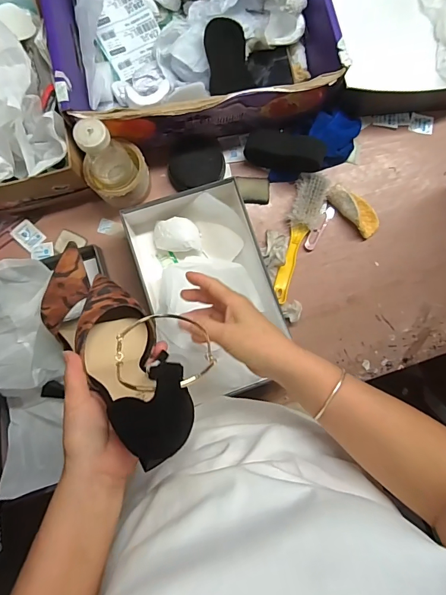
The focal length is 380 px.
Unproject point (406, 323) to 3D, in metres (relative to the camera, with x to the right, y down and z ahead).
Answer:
(0.307, 0.042, 0.628)

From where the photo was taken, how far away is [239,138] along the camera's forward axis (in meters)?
0.635

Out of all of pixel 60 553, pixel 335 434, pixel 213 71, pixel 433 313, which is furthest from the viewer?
pixel 433 313

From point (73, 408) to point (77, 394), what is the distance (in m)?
0.015

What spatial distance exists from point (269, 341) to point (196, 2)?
1.808 feet

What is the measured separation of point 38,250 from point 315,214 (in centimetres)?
45.0

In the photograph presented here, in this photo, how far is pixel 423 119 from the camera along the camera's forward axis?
641 millimetres

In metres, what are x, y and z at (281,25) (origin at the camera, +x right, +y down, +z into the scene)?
(0.097, -0.454, 0.582)

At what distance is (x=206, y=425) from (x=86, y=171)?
1.275 feet

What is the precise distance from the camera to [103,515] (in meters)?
0.347

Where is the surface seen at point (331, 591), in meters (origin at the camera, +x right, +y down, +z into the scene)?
(0.060, 0.159, 0.226)

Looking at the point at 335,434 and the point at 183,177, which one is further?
the point at 183,177

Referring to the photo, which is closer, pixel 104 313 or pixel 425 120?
pixel 104 313

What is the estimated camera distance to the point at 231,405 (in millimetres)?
519

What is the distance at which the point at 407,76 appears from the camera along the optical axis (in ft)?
2.084

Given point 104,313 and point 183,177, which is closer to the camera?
point 104,313

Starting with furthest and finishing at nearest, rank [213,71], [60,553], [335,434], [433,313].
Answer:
[433,313], [213,71], [335,434], [60,553]

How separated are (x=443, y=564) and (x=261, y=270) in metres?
0.387

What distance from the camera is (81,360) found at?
402mm

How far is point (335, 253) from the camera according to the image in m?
0.640

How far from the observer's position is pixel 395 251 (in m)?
0.645

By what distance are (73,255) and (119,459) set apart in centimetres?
30.0

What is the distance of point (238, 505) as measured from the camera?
30.4 centimetres
